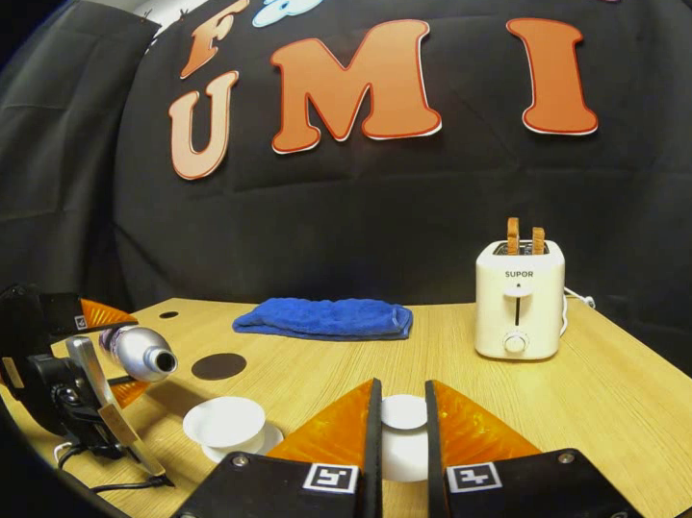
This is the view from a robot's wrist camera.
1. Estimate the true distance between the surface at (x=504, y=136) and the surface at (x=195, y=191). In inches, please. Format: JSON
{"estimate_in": 31.6}
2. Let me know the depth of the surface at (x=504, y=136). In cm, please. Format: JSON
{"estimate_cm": 46.0}
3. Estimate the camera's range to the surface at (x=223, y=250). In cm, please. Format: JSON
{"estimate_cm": 80.5}
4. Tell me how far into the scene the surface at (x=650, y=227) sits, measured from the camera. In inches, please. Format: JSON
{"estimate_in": 14.2}
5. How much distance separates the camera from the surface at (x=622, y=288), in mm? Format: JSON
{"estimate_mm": 423}
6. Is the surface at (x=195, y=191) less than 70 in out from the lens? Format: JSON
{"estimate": true}
